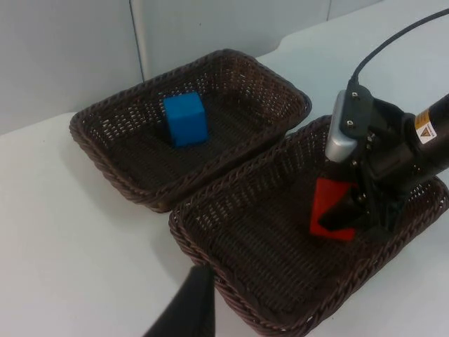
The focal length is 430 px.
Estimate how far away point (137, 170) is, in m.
0.577
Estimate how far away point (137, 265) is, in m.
0.504
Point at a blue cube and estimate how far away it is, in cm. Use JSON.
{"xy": [186, 119], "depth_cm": 57.1}
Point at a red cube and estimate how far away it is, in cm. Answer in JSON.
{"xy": [322, 199], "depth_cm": 49.1}
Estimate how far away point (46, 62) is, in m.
0.606
